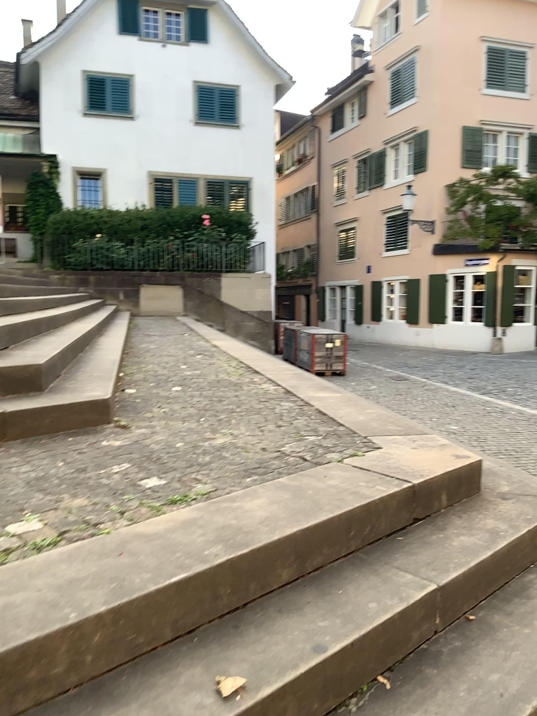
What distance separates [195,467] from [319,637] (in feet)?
3.30

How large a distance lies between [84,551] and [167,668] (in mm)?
373

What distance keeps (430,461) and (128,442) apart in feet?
4.17

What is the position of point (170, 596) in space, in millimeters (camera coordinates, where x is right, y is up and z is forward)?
(-228, -579, 1412)

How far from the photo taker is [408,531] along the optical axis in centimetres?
206

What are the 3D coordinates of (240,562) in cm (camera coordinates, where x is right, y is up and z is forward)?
(-7, -55, 156)

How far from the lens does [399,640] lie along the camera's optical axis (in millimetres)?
1581

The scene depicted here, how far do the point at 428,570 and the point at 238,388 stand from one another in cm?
226

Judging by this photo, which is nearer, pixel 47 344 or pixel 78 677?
pixel 78 677

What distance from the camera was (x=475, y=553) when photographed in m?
1.86

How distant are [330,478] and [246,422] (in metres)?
0.92

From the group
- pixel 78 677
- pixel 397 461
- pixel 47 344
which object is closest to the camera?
pixel 78 677

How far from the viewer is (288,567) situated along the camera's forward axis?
1693mm

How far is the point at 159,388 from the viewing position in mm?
3807

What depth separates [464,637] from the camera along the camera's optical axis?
1.68 metres

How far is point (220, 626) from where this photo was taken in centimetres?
147

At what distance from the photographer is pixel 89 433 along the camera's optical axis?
107 inches

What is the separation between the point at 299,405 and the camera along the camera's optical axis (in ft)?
11.1

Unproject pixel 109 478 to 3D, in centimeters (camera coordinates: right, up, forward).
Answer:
(-57, -46, 214)

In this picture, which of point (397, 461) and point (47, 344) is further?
point (47, 344)

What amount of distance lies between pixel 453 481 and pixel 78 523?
54.5 inches

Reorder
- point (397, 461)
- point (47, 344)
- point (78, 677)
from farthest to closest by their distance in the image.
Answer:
point (47, 344) > point (397, 461) > point (78, 677)
